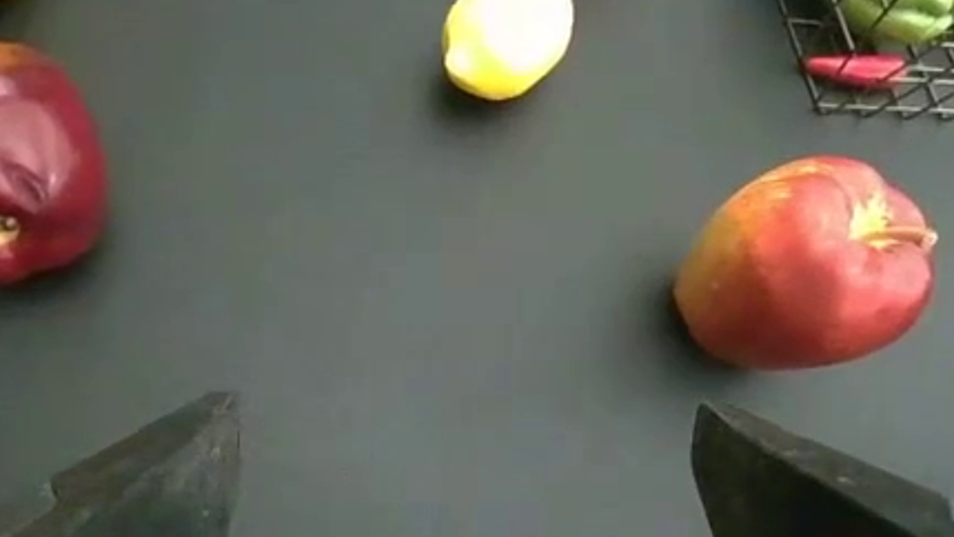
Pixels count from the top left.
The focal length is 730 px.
Question: If the yellow lemon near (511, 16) were pushed toward the left edge of the photo, would it get horizontally farther from the red pepper near (873, 72)?
Answer: yes

Question: From the camera's perspective, should a hand pushing the red pepper near (873, 72) sideways away from the gripper start on its left or right side?
Answer: left

